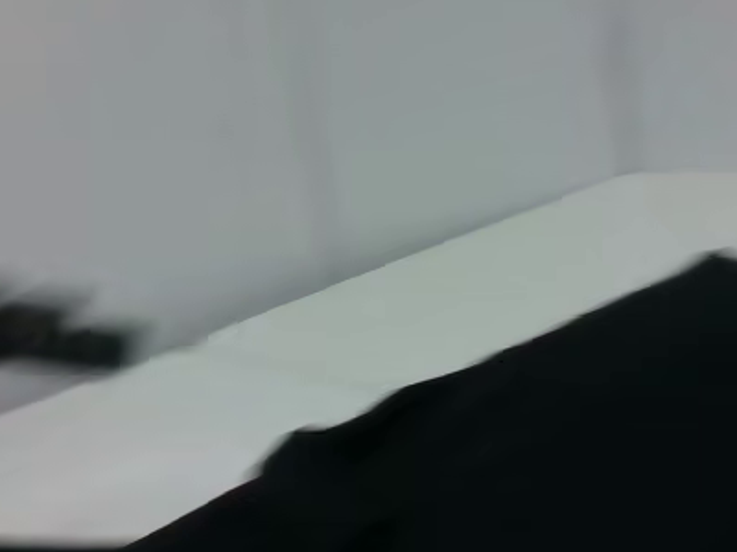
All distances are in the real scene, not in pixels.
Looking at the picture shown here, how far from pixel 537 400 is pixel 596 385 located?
0.04 metres

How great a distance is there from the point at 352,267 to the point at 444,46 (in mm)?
237

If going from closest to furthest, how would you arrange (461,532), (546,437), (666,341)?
1. (461,532)
2. (546,437)
3. (666,341)

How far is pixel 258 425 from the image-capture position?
27.50 inches

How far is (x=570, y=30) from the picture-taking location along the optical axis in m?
1.18

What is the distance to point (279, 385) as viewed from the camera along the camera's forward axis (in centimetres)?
77.0

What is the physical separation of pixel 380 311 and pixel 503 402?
0.26 meters

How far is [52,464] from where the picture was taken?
701mm

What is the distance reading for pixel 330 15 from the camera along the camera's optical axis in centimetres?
101.1

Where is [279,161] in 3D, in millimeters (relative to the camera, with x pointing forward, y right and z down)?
(1002, -81, -104)

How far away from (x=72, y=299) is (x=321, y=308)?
206 mm

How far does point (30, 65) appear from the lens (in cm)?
86.4

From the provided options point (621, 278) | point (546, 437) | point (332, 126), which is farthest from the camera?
point (332, 126)

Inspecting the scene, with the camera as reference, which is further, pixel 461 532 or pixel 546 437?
pixel 546 437

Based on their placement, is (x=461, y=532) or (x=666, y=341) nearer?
(x=461, y=532)

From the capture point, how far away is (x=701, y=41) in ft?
3.73

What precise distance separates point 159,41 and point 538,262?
0.37 m

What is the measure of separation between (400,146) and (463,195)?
0.10 meters

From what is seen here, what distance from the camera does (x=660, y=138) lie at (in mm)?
1213

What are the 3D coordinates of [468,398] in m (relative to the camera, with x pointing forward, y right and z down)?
(0.668, 0.059, 0.073)

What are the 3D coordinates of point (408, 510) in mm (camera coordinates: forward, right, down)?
(538, 19, 112)

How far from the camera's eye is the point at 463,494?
546 millimetres

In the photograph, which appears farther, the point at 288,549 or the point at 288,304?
the point at 288,304
